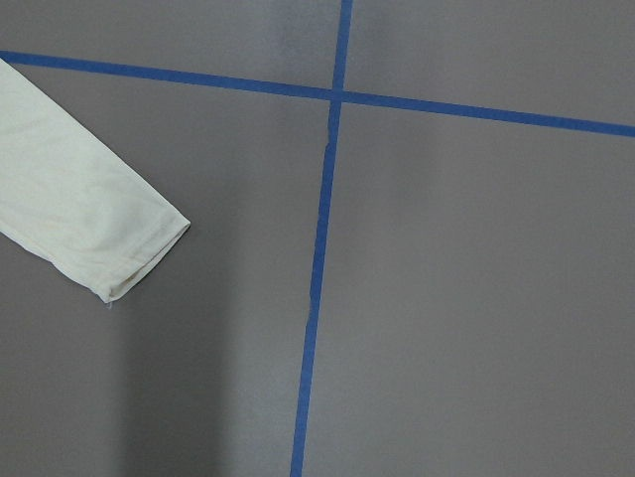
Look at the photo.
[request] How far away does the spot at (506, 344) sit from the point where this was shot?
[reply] around 412mm
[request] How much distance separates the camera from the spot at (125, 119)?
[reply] around 403mm
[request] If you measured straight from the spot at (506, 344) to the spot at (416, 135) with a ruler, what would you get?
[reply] around 204mm
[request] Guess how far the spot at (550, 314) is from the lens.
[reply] around 415mm
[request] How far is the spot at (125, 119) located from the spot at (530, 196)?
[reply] around 368mm
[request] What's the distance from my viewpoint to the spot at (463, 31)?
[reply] around 418mm
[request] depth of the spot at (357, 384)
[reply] around 405mm
